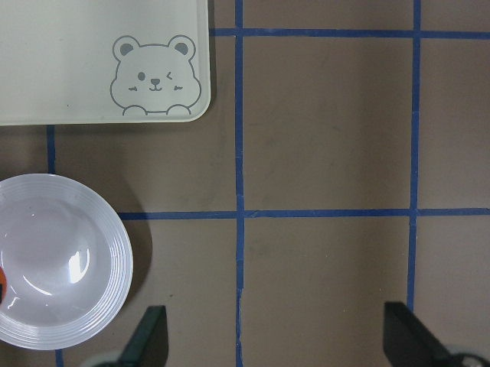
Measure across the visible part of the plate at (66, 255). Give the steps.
Real size ~ 21.5 cm
Opposite edges: (66, 177), (66, 346)
Size in pixels = 346 - 177 = 169 px
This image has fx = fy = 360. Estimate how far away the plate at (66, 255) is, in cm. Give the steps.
Depth = focal length * real size / size in pixels = 360 * 21.5 / 169 = 45.8 cm
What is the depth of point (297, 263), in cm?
48.8
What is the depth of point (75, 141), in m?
0.462
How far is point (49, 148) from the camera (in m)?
0.462
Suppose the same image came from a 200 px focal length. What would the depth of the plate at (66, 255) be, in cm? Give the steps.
Depth = focal length * real size / size in pixels = 200 * 21.5 / 169 = 25.4 cm
